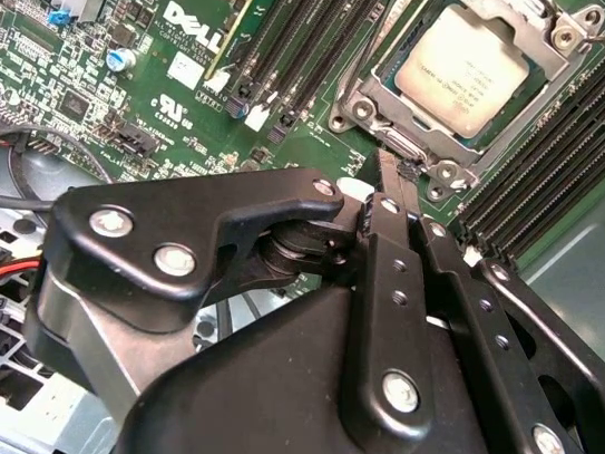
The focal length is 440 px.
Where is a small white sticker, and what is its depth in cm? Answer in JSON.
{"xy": [184, 70], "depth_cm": 19.1}
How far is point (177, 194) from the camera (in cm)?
8.4
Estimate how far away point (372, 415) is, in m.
0.058
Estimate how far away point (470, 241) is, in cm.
20.6
